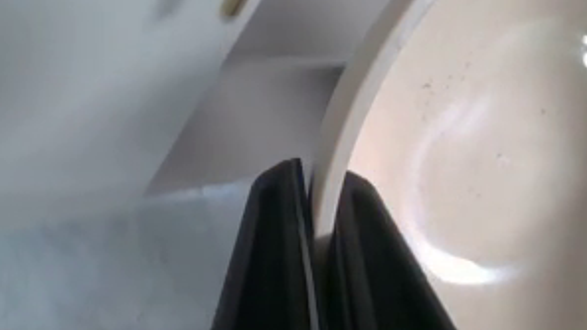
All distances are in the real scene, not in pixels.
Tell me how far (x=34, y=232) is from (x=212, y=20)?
50.6 centimetres

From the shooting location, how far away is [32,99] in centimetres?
42.7

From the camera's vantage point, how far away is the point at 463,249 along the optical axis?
0.161m

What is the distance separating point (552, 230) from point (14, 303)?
0.729 m

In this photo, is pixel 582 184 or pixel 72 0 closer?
pixel 582 184

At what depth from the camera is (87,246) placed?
31.96 inches

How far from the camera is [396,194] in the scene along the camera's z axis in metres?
0.147

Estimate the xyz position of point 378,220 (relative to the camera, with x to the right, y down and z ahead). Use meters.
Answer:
(0.012, 0.008, 0.096)

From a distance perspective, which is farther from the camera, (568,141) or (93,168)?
(93,168)

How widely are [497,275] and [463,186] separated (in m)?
0.027

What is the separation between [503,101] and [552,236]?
0.040 meters

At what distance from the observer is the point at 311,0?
561 millimetres

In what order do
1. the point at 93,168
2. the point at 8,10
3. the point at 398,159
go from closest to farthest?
the point at 398,159 < the point at 8,10 < the point at 93,168

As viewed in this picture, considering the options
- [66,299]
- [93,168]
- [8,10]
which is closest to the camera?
[8,10]

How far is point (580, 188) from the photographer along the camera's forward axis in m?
0.166

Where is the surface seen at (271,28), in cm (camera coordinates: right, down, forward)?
(-1.9, -11.0, 53.1)

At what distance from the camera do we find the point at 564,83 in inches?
6.16

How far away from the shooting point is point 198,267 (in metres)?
0.860

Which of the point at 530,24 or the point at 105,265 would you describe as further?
the point at 105,265

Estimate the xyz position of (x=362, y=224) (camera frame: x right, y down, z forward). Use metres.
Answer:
(0.010, 0.009, 0.096)

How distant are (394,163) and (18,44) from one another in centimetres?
28.7

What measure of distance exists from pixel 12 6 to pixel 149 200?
55.4 cm

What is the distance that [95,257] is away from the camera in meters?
0.811
